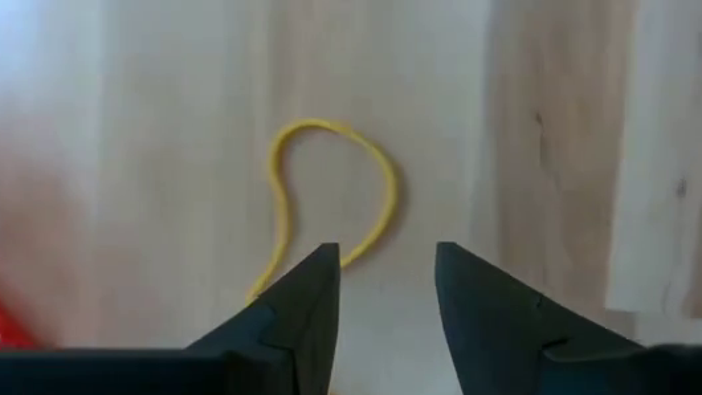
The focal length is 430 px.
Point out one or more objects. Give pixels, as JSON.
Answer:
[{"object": "yellow rubber band", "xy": [323, 199]}]

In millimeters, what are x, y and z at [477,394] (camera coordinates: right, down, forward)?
(24, 37, 82)

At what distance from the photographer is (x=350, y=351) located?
0.15m

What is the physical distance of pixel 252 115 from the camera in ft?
0.49

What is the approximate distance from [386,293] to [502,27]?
95 mm

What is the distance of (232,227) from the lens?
15.2 cm

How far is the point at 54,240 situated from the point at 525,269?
0.17m

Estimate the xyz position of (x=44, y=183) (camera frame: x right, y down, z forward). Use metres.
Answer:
(-0.116, -0.005, 0.161)

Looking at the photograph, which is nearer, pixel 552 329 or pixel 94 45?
pixel 552 329

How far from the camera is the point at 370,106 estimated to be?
0.466ft

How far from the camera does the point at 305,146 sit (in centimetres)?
14.6

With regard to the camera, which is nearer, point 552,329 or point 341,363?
point 552,329

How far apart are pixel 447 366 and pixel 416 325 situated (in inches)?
0.68

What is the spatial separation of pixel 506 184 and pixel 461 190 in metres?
0.01

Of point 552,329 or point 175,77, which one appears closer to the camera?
point 552,329

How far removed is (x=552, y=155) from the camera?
135mm

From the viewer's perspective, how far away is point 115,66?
154 millimetres

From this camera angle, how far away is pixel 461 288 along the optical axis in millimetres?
86
